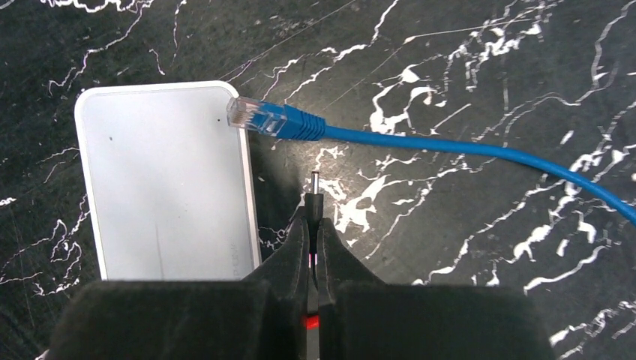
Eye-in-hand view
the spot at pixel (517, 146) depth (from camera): 19.2 centimetres
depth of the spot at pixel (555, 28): 18.9 centimetres
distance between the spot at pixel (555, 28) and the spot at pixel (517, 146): 7.2 centimetres
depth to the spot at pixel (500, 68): 18.6 centimetres
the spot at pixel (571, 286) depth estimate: 20.8 centimetres
